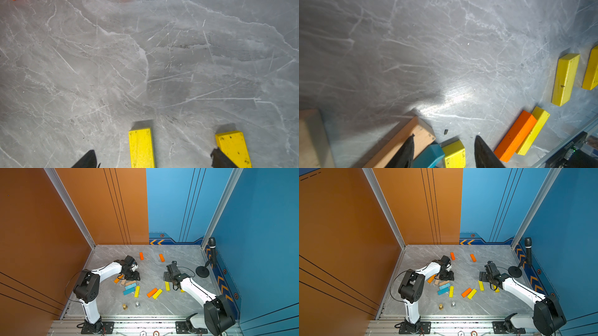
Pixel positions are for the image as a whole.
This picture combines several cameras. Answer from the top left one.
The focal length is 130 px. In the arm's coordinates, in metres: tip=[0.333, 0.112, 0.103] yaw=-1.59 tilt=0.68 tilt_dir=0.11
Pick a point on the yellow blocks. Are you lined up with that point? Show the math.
Yellow blocks: pixel (142, 160)
Spot straight below the gripper: (161, 135)
Gap right in the image ≈ -0.023 m
Gap up in the image ≈ -0.027 m
Image right, in the arm's axes = (cos(yaw), sin(yaw)) = (cos(-1.59), sin(-1.59)) = (-0.019, -1.000)
Image up, in the arm's axes = (-sin(yaw), cos(yaw)) = (1.000, -0.019)
Move = gap right × image right + gap up × image up = -0.023 × (-0.019, -1.000) + (-0.027) × (1.000, -0.019) = (-0.027, 0.024) m
New position = tip + move = (0.333, 0.112) + (-0.027, 0.024) = (0.306, 0.136) m
Length of the move = √((-0.027)² + 0.024²) = 0.036 m
Lined up (within 0.02 m)? 0.036 ≥ 0.02, so no
